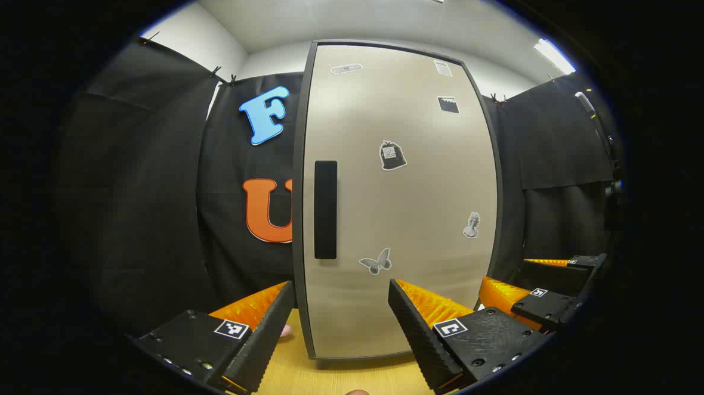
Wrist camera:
Operator: does the point at (x=195, y=237) sit further than 1000 mm away from the lens
Robot: No.
Operator: does the point at (x=248, y=263) sit further than 1000 mm away from the lens
Robot: No.
Operator: does the point at (x=318, y=161) sit further than 500 mm away from the lens
Robot: No.
